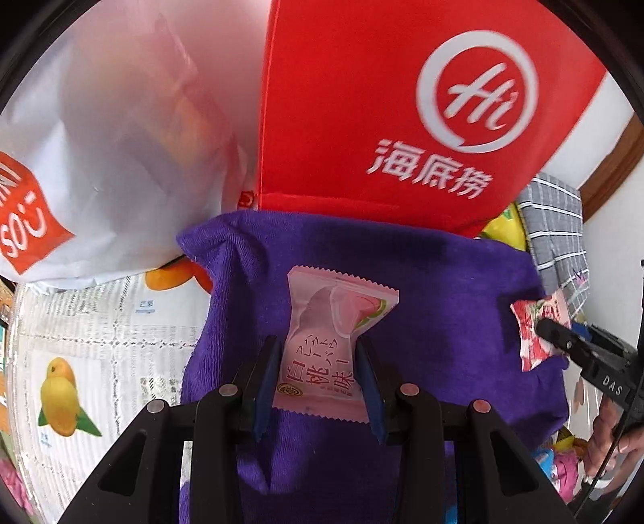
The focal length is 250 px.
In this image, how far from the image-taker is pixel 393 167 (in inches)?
5.36

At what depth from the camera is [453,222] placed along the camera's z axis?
0.19 m

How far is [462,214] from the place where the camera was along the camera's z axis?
0.18 meters

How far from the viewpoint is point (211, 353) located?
0.11 m

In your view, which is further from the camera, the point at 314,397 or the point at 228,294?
the point at 228,294

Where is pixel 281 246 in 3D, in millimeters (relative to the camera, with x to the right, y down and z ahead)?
(-25, -23, 166)

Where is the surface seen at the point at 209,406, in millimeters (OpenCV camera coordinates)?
(-33, 39, 64)

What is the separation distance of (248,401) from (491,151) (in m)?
0.19

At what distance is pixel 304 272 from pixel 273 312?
0.180 ft

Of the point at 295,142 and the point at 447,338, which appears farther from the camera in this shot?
the point at 447,338

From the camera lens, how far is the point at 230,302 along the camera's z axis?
0.436 ft

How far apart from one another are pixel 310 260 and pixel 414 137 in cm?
10.8

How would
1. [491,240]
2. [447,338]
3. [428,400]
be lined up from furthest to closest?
[491,240]
[447,338]
[428,400]

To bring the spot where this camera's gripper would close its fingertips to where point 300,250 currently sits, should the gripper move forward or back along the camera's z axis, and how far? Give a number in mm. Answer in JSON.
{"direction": "forward", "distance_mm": 39}

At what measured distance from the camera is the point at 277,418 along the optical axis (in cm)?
12.9

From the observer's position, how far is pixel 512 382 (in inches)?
6.71

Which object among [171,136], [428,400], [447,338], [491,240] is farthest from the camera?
[491,240]

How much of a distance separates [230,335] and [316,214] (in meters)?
0.10

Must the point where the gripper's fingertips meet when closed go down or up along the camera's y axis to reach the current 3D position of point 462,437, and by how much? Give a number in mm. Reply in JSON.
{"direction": "down", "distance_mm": 17}

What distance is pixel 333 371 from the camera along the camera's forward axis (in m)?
0.11

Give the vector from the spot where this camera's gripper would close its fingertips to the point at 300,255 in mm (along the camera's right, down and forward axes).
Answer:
(-12, -52, 41)

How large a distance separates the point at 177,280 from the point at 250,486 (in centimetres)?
14.3

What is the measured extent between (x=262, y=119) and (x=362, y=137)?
0.175 feet

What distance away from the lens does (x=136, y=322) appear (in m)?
0.14

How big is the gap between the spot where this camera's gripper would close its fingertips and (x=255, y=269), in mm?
63

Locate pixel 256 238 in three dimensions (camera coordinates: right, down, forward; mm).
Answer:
(-40, -27, 156)

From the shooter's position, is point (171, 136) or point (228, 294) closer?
point (171, 136)
